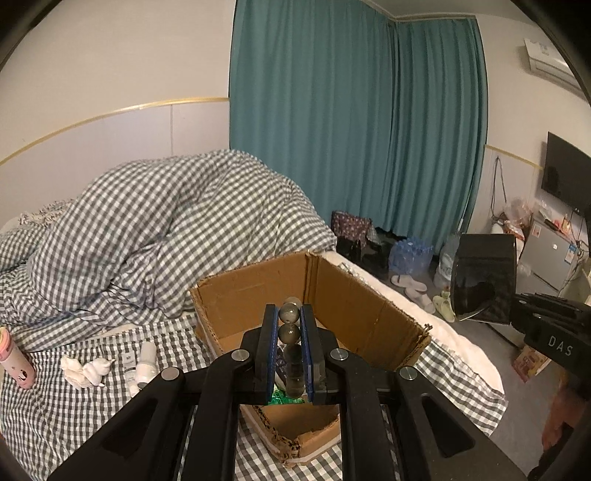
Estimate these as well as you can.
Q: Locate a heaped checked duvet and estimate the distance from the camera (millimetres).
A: (x=166, y=229), 432 mm
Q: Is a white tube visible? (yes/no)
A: Yes
